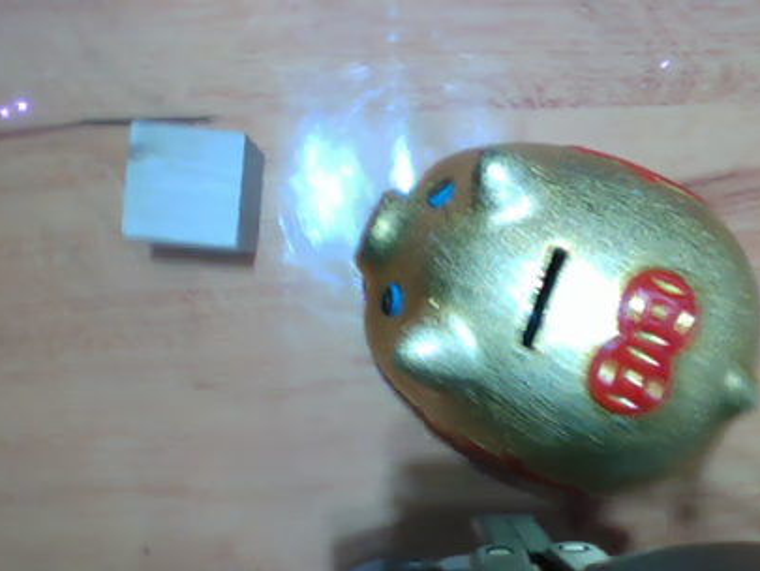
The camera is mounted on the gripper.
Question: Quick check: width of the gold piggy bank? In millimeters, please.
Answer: 148 millimetres.

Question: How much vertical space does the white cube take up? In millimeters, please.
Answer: 49 millimetres.

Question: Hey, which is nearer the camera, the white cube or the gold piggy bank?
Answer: The gold piggy bank.

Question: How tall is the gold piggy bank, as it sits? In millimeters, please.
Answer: 123 millimetres.

